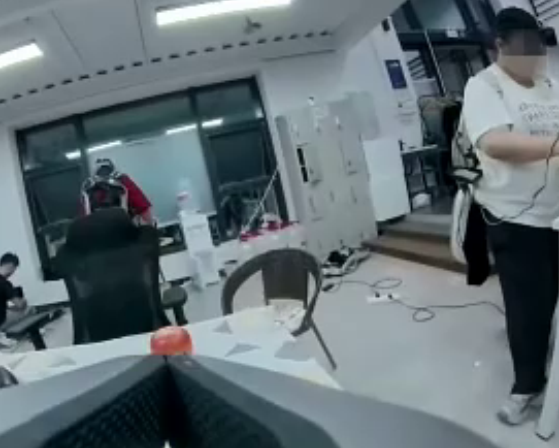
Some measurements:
the surface at (89,151) camera distance (metres): 3.47
nearer to lens (the surface at (308,122) / the surface at (77,296)): surface at (77,296)
estimated depth of the surface at (281,302) (metres): 1.69
the surface at (176,93) depth value (metres): 3.82
the surface at (174,259) depth (metres): 3.64
depth of the surface at (362,228) (metres): 4.02
3D dist the surface at (281,302) to the surface at (174,259) (metres): 2.32
